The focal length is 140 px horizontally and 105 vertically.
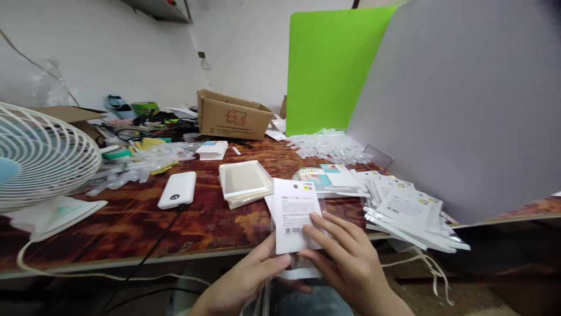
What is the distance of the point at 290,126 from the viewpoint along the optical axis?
29.88 inches

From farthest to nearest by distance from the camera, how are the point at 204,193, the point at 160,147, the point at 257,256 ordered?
the point at 160,147
the point at 204,193
the point at 257,256

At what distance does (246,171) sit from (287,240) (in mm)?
285

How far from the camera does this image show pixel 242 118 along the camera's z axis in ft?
2.040

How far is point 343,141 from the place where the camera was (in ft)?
2.199

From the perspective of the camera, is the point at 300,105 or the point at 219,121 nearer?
the point at 219,121

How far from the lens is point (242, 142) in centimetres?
71.9

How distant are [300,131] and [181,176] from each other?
620 mm

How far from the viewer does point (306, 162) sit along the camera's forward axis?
570mm

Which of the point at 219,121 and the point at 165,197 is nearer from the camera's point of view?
the point at 165,197

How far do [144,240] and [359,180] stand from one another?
0.557m

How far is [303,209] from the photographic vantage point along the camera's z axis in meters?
0.225

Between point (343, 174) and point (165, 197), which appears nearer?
point (165, 197)

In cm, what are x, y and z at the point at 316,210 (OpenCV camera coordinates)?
(6.4, 11.5, 23.4)

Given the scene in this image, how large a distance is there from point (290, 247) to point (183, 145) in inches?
24.84

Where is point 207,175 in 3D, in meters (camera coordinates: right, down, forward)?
(-0.245, 0.073, 0.466)

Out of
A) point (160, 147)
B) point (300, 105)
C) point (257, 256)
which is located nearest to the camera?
point (257, 256)

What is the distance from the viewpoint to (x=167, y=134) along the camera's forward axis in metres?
0.696

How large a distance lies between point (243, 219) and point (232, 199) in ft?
0.216

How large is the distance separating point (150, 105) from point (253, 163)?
45.67 inches

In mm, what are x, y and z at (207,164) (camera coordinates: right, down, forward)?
(-276, 25, 529)

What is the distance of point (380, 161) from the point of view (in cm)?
55.6

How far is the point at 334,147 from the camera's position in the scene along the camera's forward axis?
0.646 metres
